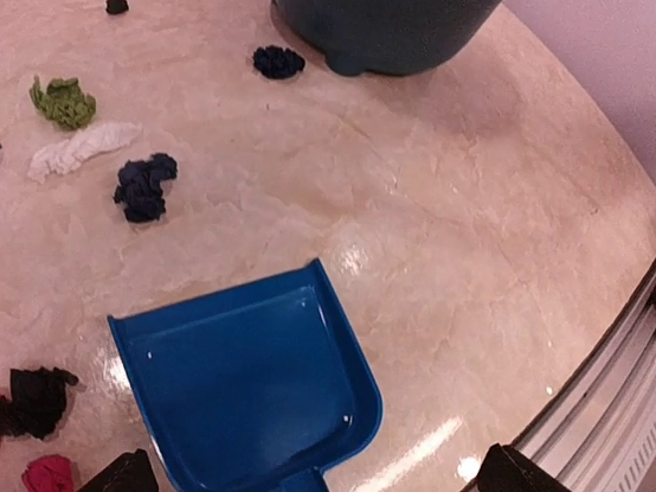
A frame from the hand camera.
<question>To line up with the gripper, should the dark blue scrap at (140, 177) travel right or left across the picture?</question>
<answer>right</answer>
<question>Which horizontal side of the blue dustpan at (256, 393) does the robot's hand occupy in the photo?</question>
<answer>right</answer>
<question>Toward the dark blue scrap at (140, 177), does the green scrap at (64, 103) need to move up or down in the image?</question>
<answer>down</answer>
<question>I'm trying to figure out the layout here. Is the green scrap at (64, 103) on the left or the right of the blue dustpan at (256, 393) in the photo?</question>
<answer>left</answer>
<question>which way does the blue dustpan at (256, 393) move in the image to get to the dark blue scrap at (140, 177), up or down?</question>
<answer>up</answer>
